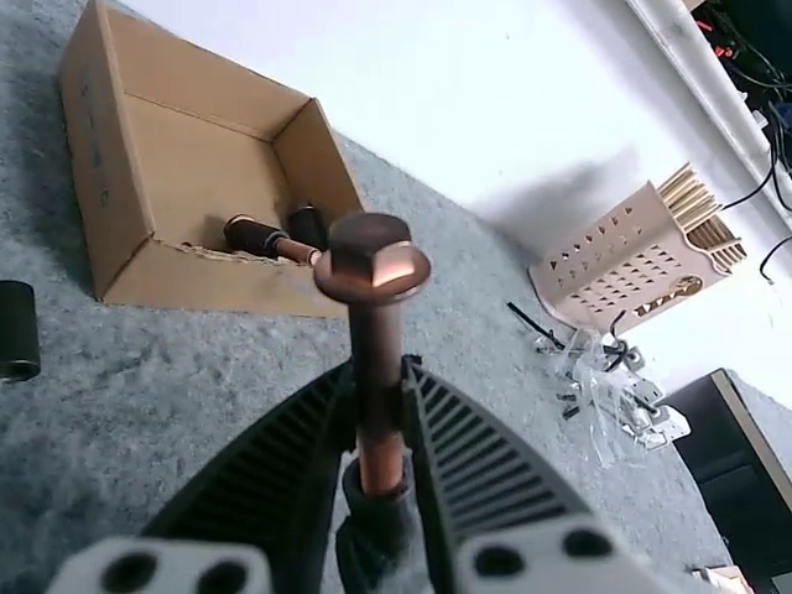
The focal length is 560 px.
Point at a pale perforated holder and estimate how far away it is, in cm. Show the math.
Pixel: (661, 248)
Edge pixels: (547, 307), (716, 214)
Size in the image = sqrt((716 - 547)^2 + (307 - 214)^2) = 193 px
Physical size: about 19.8 cm
Distance from the camera = focal length * physical size / size in the image = 560 * 19.8 / 193 = 57.5 cm
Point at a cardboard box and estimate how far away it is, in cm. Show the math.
Pixel: (188, 141)
Edge pixels: (71, 150), (344, 165)
Size in the image = sqrt((344 - 71)^2 + (165 - 150)^2) = 273 px
Physical size: about 15.5 cm
Distance from the camera = focal length * physical size / size in the image = 560 * 15.5 / 273 = 31.8 cm
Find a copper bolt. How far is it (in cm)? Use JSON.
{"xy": [373, 269], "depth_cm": 10.6}
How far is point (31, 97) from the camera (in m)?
0.282
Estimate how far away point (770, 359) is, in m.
1.097
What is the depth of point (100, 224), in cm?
24.4
